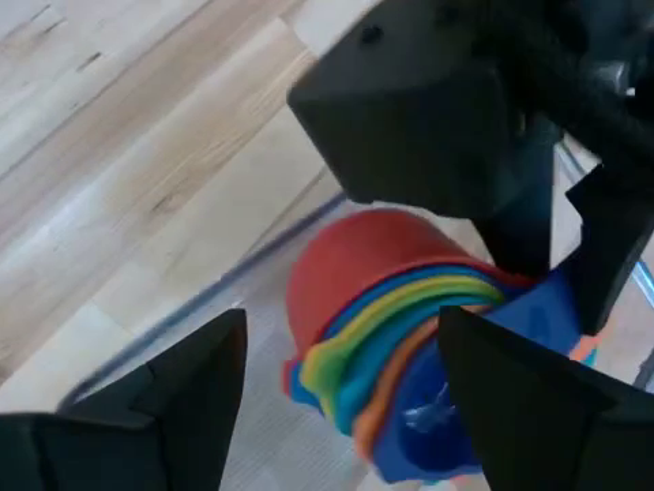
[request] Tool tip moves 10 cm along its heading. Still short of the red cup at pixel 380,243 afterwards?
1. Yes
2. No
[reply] 2.
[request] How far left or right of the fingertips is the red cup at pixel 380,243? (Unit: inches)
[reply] Right 0.7 in
